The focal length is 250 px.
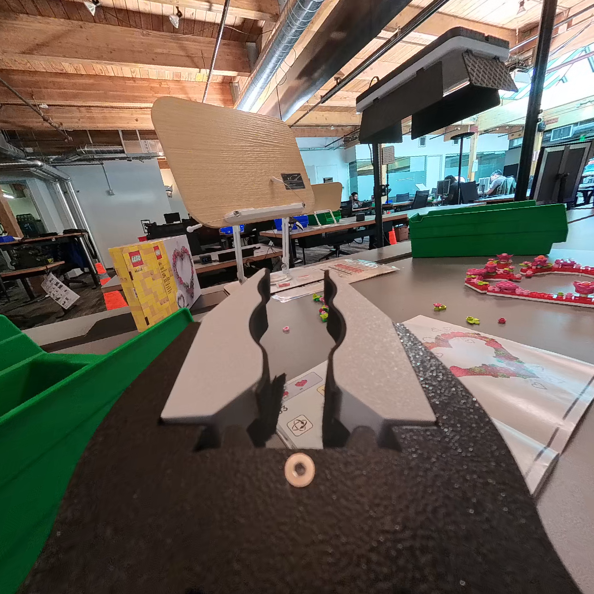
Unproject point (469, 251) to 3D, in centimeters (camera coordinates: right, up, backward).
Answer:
(40.8, 10.8, -58.9)

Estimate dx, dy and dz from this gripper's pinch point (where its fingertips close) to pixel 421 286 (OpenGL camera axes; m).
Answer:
(0.224, 0.003, -0.297)

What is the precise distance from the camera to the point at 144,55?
335.8 centimetres

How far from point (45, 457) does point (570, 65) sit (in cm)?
773.6

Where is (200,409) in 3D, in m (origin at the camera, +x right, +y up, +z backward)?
(-0.025, -0.029, -0.064)

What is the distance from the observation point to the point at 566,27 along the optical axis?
13.510 feet

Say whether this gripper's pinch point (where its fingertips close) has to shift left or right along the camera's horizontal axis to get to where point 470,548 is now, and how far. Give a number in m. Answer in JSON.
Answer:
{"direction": "right", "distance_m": 0.028}

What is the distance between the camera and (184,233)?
2.785 m

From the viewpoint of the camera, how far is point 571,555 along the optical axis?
0.361 ft

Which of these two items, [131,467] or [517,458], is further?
[517,458]

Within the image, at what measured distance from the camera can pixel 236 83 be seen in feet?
15.538

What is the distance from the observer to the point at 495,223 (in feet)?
1.778

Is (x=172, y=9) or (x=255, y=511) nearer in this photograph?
(x=255, y=511)

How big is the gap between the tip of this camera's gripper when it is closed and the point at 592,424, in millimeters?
222

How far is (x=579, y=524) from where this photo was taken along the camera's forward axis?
4.70 inches

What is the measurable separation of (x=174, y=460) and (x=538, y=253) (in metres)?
0.733

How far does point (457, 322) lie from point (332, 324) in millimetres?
280

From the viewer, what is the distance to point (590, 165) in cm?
385.1

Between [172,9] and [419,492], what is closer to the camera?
[419,492]

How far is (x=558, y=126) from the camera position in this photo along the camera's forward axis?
16.019ft

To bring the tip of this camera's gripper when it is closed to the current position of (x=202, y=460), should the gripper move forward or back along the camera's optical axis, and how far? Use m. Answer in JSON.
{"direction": "back", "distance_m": 0.101}

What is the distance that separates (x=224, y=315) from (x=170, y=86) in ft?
20.461

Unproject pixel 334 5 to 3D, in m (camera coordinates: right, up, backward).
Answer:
(0.394, 3.056, -2.615)

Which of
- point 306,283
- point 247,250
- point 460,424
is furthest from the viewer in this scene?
point 247,250

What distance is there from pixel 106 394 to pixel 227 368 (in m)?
0.097

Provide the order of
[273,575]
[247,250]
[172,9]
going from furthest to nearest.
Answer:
[172,9], [247,250], [273,575]

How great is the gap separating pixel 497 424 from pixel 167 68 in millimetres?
5101
